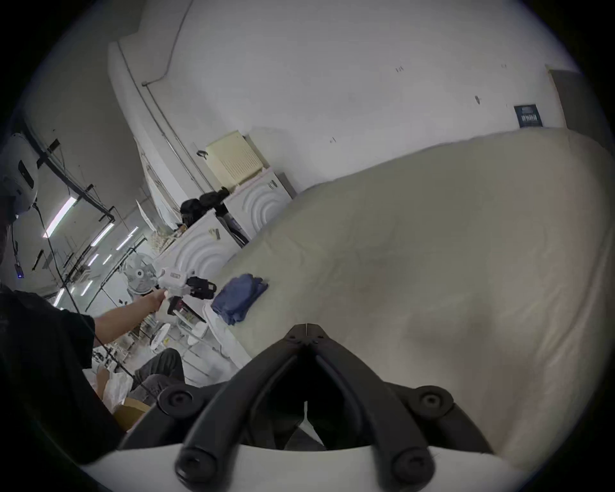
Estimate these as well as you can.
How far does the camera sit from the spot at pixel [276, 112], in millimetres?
roughly 1166 mm
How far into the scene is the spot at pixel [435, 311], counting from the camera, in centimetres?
roughly 21.3 cm
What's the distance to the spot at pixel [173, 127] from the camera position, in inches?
roughly 59.3 in
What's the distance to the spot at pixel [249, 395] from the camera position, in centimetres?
roughly 4.6 cm
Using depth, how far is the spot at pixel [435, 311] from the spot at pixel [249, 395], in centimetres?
roughly 27.0 cm
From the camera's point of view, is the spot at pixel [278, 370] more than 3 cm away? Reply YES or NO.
YES
